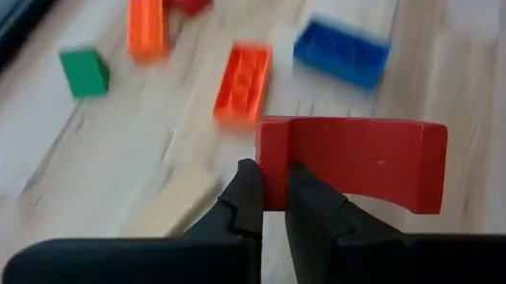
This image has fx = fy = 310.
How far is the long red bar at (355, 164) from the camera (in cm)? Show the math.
True span ~ 6.1 cm
Edges: (258, 162), (444, 167)
Span in pixels = sqrt((444 - 258)**2 + (167 - 162)**2) = 186 px
Distance from the camera = focal length * true span / span in pixels = 310 * 6.1 / 186 = 10.2 cm
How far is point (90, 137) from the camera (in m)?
0.249
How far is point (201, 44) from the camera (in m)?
0.277
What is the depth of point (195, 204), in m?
0.202
